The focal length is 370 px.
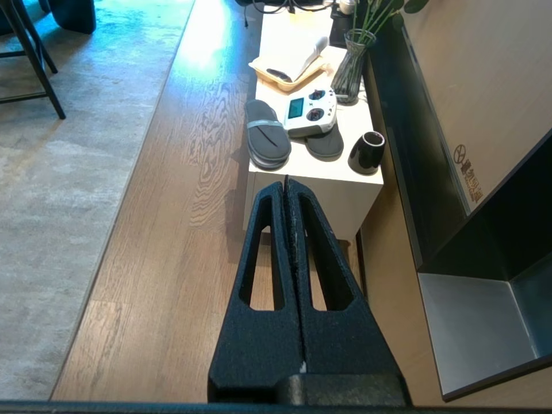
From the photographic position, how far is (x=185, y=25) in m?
2.201

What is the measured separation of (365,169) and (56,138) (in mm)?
1309

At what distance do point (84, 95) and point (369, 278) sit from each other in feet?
5.056

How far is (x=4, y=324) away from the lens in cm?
105.6

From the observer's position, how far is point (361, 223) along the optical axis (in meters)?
1.250

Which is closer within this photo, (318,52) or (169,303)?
(169,303)

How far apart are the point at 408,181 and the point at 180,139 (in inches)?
40.18

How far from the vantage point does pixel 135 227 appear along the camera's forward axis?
4.356 ft

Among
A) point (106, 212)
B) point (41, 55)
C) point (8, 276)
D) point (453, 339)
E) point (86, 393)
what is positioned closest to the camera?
point (453, 339)

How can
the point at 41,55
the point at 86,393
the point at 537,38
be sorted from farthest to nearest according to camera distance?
the point at 41,55 > the point at 86,393 > the point at 537,38

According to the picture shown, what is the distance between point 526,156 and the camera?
0.666m

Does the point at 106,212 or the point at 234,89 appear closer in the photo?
the point at 106,212

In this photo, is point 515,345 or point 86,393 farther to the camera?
point 86,393

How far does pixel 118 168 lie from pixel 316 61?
2.951ft

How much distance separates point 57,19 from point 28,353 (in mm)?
1828

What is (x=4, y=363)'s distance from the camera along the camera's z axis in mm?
994

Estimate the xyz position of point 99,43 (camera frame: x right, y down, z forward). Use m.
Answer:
(-0.993, -0.920, 1.969)

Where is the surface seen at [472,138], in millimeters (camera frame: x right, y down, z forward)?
(421, -149, 812)

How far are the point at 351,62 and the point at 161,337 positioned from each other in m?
1.069

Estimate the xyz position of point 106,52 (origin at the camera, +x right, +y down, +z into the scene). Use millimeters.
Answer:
(-936, -849, 1929)

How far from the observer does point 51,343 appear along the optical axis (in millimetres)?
1046

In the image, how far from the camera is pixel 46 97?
1.661 m

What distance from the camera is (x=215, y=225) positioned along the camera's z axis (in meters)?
1.395
